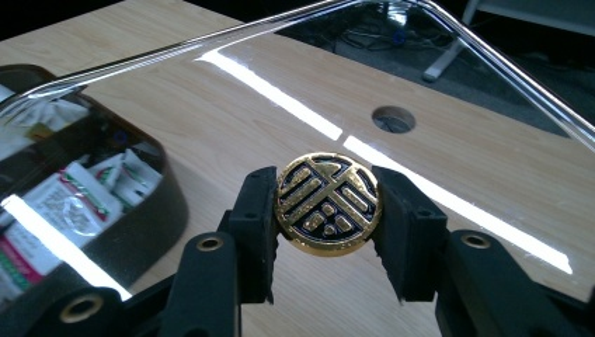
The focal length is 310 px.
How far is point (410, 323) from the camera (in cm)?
20.5
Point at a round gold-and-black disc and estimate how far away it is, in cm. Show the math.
Location: (327, 198)
Edges: (328, 153), (328, 256)
Span in the image = 256 - 153 = 103 px
Actual span ≈ 3.1 cm
Distance = focal length * actual span / span in the image = 310 * 3.1 / 103 = 9.3 cm
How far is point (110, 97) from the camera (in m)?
0.367
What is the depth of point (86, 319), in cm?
5.1
